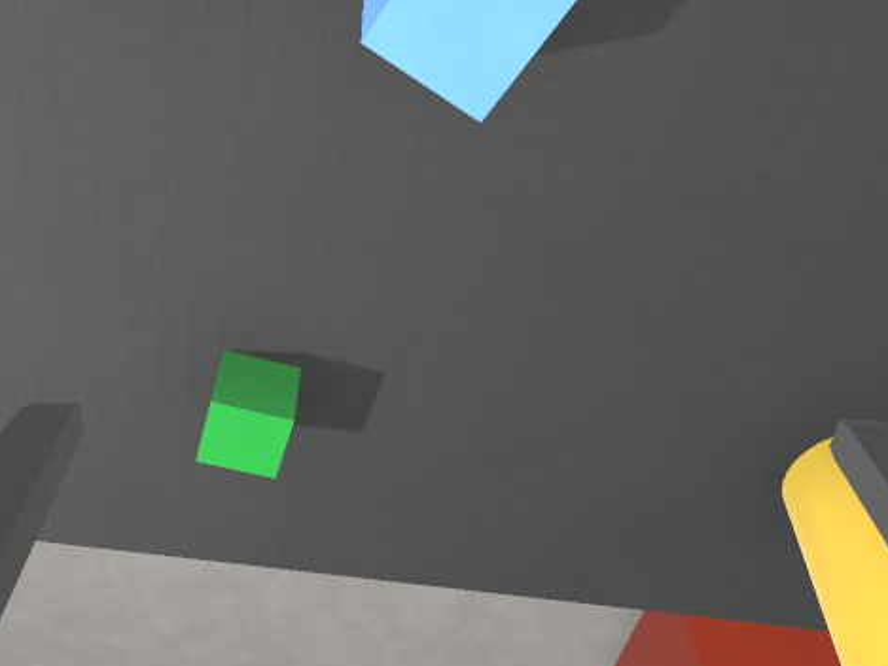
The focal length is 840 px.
[request] Give the along-axis distance from the fingertip plane to the surface at (63,388). (in millimeters) Return JSON.
[reply] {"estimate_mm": 198}
[request] How far must the jaws travel forward to reach the level of the cube near (250,415)? (in millimeters) Return JSON.
[reply] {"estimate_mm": 165}
[request] gripper pushed 60 mm where it points... still short of the cup? Return JSON.
[reply] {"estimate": true}
[request] What's the camera's distance to the surface at (852,38)? (in millimeters) Return JSON.
[reply] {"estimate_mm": 279}
[request] How far does the hand have to reach forward to get level with the surface at (122,532)? (in millimeters) Return JSON.
[reply] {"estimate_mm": 200}
